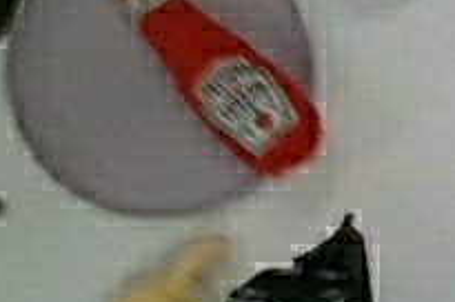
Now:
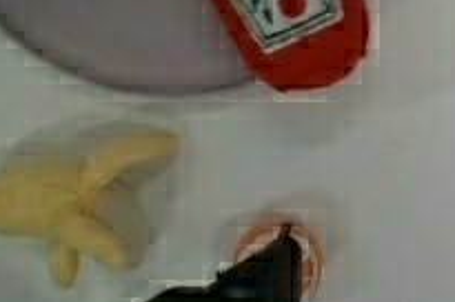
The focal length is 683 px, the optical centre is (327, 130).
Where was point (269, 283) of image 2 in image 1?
on the gripper
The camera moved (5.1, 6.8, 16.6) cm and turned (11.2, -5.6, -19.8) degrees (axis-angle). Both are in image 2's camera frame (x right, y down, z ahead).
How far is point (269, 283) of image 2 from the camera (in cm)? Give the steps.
Same point in image 1: it moves with the camera, so can't triangulate
Depth by eye ~ 12.5 cm
